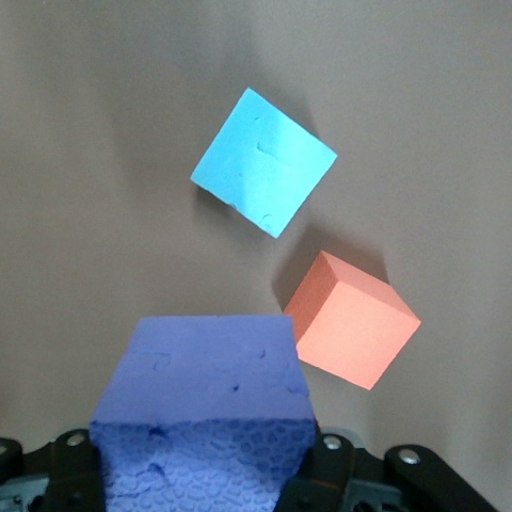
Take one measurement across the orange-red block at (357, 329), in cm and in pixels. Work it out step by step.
Physical size ~ 8.2 cm
Edges: (295, 292), (397, 353)
Size in pixels = sqrt((397 - 295)**2 + (353 - 292)**2) = 119 px
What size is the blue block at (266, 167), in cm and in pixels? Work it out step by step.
Physical size ~ 6.0 cm
Edges: (219, 132), (305, 196)
Size in pixels = sqrt((305 - 219)**2 + (196 - 132)**2) = 107 px
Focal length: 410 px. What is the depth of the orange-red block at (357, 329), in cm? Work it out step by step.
Distance from the camera = focal length * physical size / size in pixels = 410 * 8.2 / 119 = 28.3 cm
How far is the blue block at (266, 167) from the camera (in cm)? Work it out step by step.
Distance from the camera = focal length * physical size / size in pixels = 410 * 6.0 / 107 = 23.0 cm
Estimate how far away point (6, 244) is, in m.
0.309
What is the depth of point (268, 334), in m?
0.154
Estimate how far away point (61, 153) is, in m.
0.286
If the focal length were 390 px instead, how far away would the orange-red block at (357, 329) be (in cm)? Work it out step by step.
Distance from the camera = focal length * physical size / size in pixels = 390 * 8.2 / 119 = 26.9 cm
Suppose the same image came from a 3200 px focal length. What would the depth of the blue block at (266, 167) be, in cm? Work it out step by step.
Distance from the camera = focal length * physical size / size in pixels = 3200 * 6.0 / 107 = 179.4 cm
